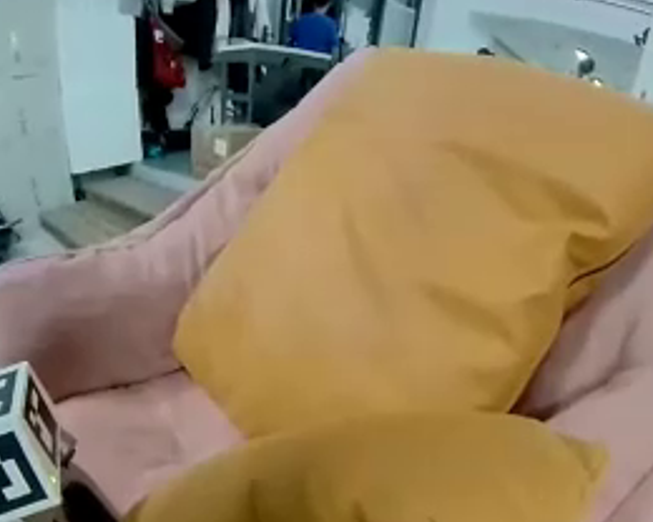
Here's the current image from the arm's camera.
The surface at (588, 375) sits 10.5 in from the camera.
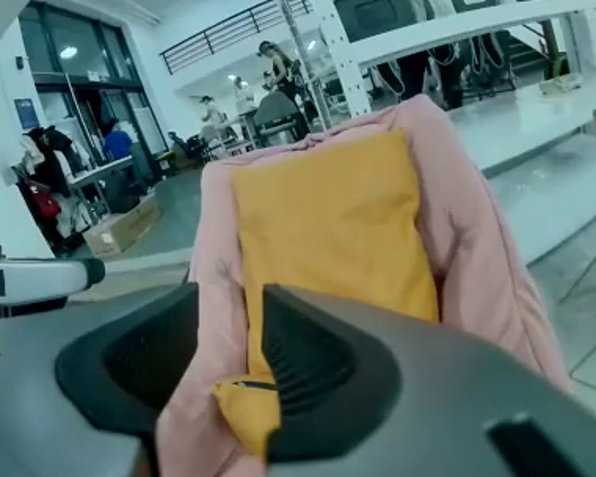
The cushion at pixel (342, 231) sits 16.6 in from the camera.
